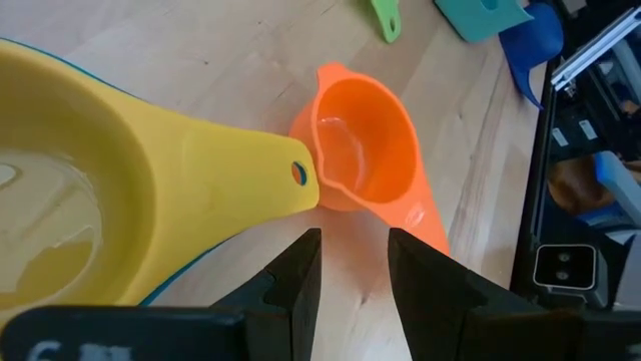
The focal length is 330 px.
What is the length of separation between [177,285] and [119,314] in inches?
4.36

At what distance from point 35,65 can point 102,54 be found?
0.074 metres

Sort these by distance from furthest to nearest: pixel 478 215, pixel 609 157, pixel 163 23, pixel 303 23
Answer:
pixel 609 157 > pixel 478 215 > pixel 303 23 > pixel 163 23

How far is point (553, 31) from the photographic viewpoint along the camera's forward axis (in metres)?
0.379

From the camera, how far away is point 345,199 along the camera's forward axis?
15.3 cm

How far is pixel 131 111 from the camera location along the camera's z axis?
0.282 feet

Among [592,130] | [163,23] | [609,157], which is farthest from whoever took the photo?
[609,157]

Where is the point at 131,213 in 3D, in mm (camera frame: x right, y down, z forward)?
(-59, 9, 100)

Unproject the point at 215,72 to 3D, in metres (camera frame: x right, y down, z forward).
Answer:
(-0.056, -0.058, 0.167)

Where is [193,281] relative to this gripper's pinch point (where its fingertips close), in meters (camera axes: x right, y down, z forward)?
(-0.066, 0.023, 0.029)

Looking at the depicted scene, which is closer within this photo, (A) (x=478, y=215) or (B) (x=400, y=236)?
(B) (x=400, y=236)

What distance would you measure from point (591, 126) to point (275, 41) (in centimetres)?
63.9

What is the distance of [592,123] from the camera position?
573mm

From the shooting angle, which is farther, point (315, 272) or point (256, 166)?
point (256, 166)

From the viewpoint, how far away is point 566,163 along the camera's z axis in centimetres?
96.7

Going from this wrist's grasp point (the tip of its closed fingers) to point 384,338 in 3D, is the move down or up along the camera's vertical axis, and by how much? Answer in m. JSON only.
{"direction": "down", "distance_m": 0.073}

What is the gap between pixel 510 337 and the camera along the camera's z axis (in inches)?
1.83

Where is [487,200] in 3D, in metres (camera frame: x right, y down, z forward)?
(0.151, 0.015, 0.297)

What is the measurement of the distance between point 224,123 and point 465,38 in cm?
29.0

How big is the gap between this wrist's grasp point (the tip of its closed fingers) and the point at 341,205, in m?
0.056

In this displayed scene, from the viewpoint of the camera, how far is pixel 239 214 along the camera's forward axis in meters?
0.102

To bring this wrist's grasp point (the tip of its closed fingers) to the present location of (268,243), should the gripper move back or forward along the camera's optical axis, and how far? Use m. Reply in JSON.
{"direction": "forward", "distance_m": 0.054}

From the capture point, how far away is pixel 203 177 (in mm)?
95

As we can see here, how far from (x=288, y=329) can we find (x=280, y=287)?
10mm

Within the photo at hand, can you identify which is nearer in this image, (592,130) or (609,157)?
(592,130)

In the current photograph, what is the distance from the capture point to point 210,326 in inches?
1.39

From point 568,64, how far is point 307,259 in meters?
0.572
